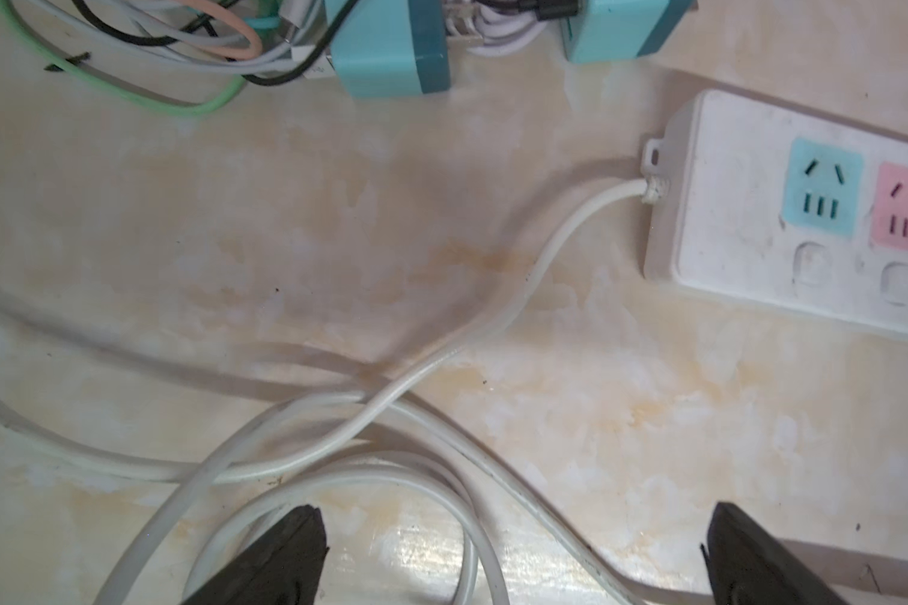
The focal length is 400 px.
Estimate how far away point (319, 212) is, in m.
0.175
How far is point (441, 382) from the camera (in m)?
0.180
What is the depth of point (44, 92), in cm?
16.4
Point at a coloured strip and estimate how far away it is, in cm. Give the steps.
Location: (864, 238)
Edge pixels: (848, 321), (888, 136)
Apparent span = sqrt((888 - 848)**2 + (321 - 136)**2) = 189 px
Actual span ~ 7.7 cm
Depth = focal length * actual span / apparent span = 400 * 7.7 / 189 = 16.3 cm
